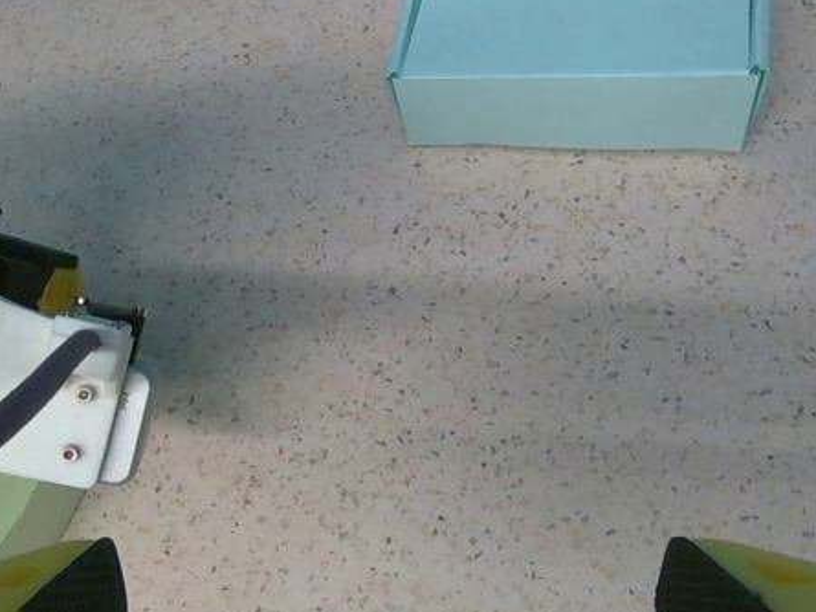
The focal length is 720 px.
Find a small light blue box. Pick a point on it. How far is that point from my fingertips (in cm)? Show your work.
Where the fingertips would meet: at (391, 576), depth: about 9.3 cm
Small light blue box: at (580, 32), depth: about 30.0 cm
Forward = object depth - fingertip depth = 30.0 - 9.3 = 20.7 cm
Right of the fingertips: about 8.2 cm
Down from the fingertips: about -15.1 cm
Total distance = sqrt(forward^2 + right^2 + down^2) = sqrt(20.7^2 + 8.2^2 + (-15.1)^2) = 26.9 cm
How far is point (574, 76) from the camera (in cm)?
29.1
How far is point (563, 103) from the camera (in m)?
0.303
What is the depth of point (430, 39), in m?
0.321
